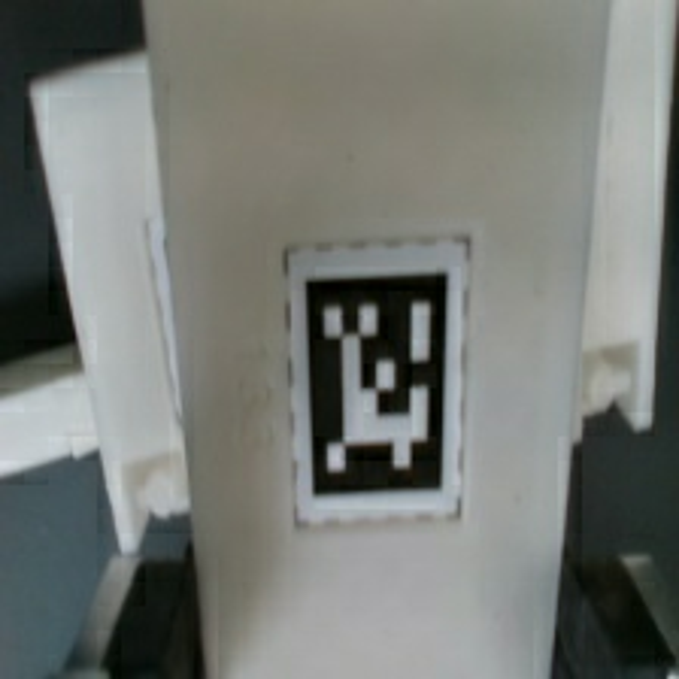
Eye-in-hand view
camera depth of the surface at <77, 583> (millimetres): 245
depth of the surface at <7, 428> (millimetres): 193
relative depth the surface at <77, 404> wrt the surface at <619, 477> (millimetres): -65
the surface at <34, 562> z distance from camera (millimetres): 242
